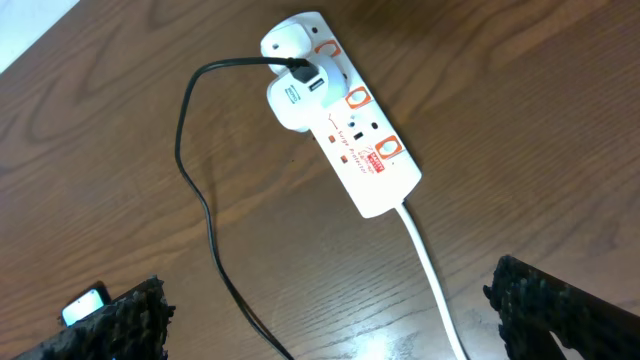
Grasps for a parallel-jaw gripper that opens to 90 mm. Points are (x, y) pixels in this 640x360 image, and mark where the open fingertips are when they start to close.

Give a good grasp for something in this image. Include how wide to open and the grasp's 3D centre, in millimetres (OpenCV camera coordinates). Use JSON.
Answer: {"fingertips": [[243, 102], [299, 36]], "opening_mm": 66, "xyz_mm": [-36, -85, 254]}

